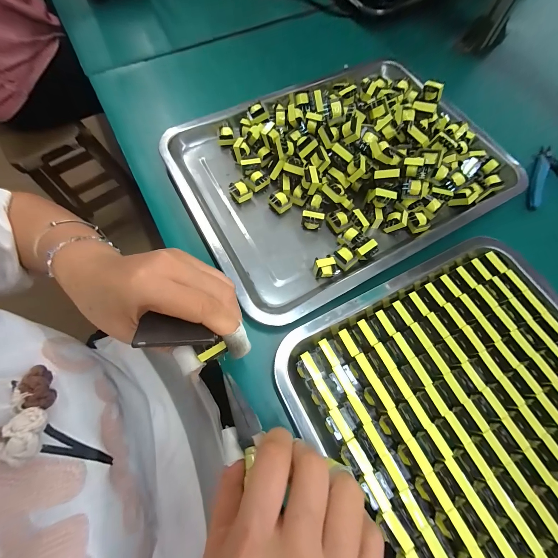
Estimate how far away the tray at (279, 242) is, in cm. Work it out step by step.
Edge pixels: (244, 312), (516, 159)
Real size ≈ 37.0 cm
Size in the image = √((516 − 244)² + (312 − 159)²) = 312 px
Focal length ≈ 260 px
Distance from the camera = focal length × real size ÷ size in the image = 260 × 37.0 ÷ 312 = 30.8 cm
